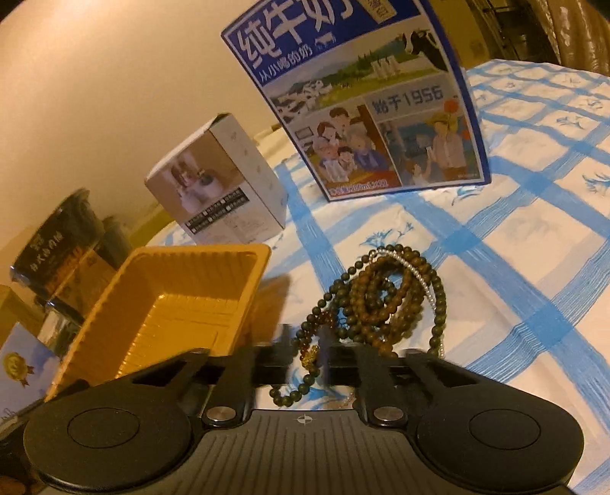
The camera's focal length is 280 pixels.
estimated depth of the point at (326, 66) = 24.0 centimetres
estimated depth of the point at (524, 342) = 13.3 centimetres
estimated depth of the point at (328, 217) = 36.2 centimetres
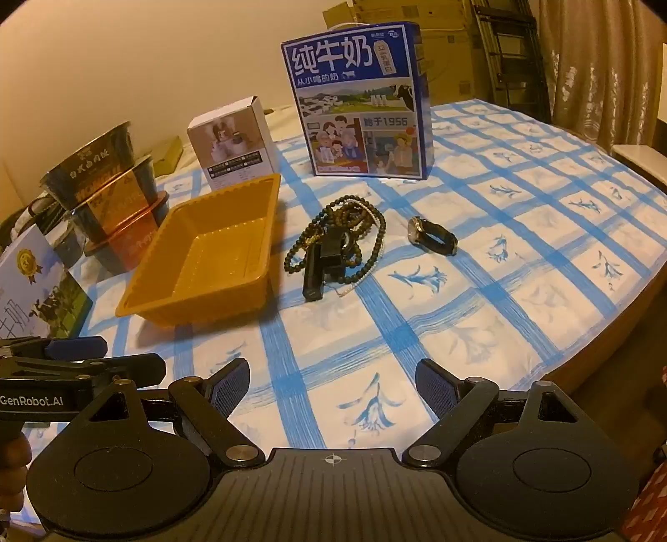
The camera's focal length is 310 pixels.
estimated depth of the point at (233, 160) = 53.3 centimetres
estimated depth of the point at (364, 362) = 28.0 centimetres
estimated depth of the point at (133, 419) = 6.1 centimetres
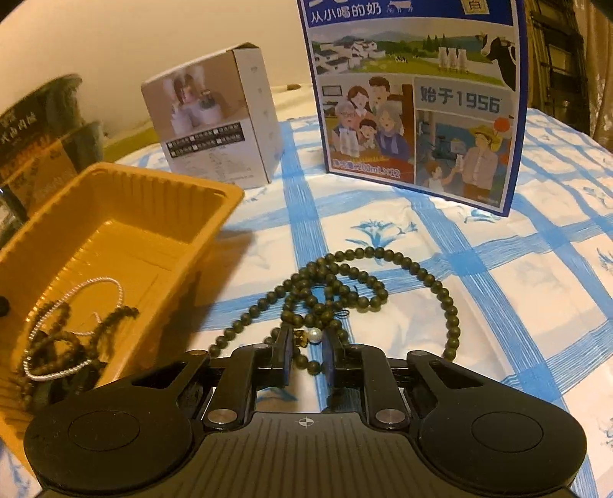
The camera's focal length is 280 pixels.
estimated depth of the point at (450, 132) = 22.1 centimetres
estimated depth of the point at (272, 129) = 37.8 centimetres
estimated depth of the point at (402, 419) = 5.5 centimetres
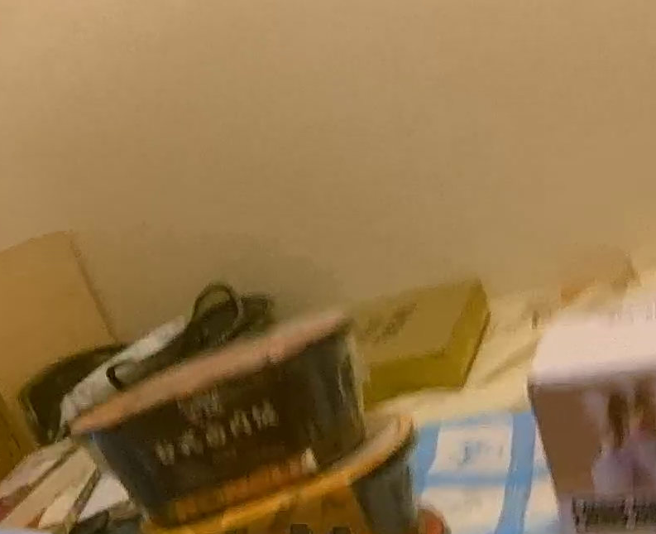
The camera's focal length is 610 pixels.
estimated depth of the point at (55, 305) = 136.5 centimetres
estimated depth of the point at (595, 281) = 106.6 centimetres
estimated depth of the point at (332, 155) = 121.8 centimetres
